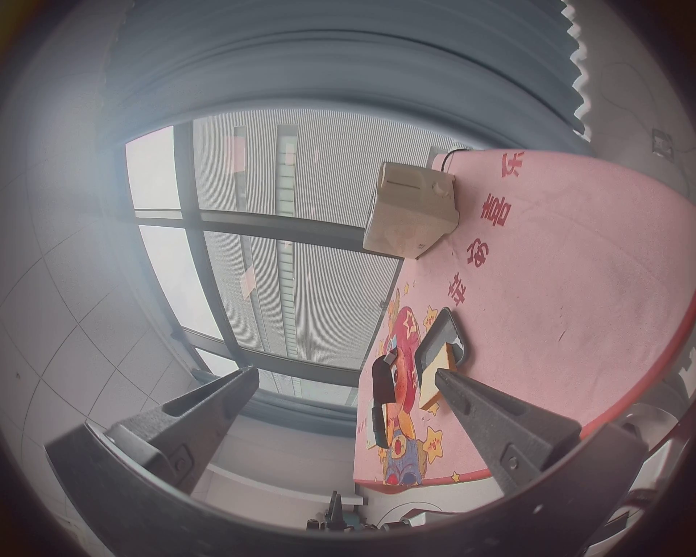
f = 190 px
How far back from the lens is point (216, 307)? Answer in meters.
1.435 m

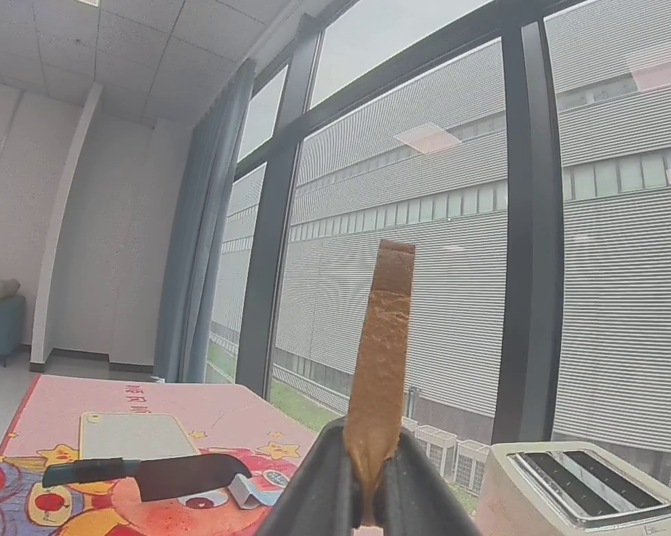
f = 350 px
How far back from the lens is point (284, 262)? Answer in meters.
1.907 m

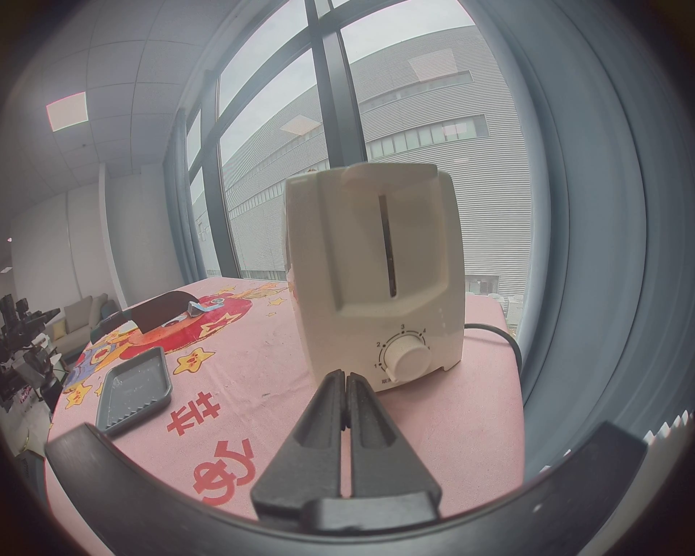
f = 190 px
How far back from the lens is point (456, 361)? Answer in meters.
0.143 m

